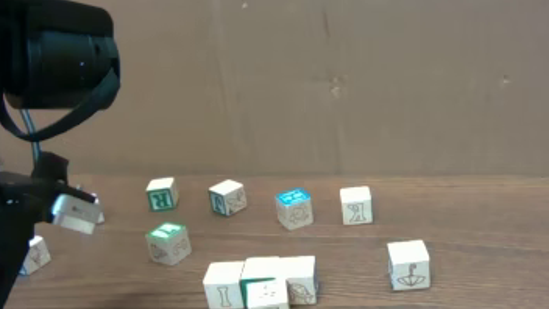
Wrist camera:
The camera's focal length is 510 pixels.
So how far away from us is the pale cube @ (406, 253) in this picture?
approx. 41.5 centimeters
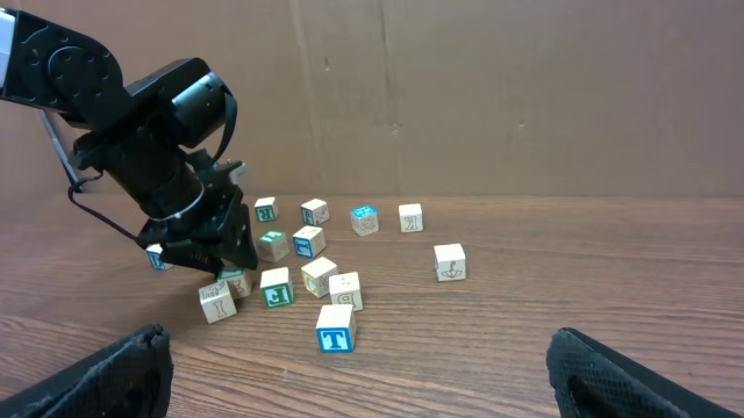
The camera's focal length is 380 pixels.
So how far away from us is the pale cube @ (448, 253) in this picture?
approx. 41.0 centimeters
